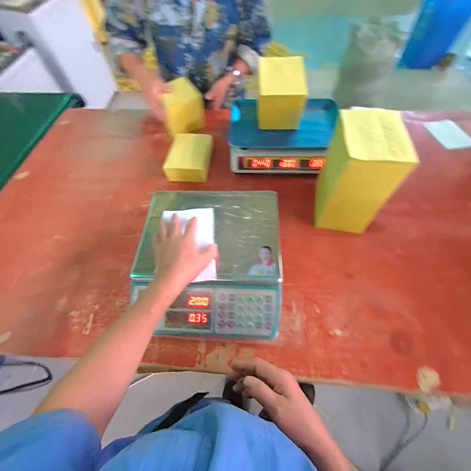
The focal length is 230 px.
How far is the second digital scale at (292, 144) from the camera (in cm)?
72.2
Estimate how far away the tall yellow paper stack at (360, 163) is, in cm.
53.5
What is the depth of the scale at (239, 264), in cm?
51.2
